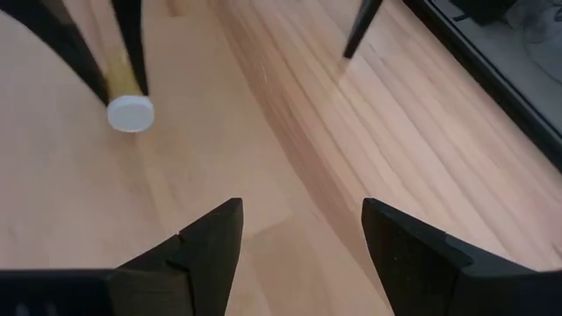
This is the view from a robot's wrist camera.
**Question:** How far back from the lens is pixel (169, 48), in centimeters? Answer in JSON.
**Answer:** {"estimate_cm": 28.0}

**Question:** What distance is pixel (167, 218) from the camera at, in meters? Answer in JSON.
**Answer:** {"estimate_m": 0.206}

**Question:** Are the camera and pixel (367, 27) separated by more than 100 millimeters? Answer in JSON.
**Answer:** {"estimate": true}

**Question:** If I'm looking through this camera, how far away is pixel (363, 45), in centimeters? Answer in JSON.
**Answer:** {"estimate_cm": 34.3}

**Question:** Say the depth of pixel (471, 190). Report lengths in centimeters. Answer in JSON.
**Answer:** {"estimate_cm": 27.5}

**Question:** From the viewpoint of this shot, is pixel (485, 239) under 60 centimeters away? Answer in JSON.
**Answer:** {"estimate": true}

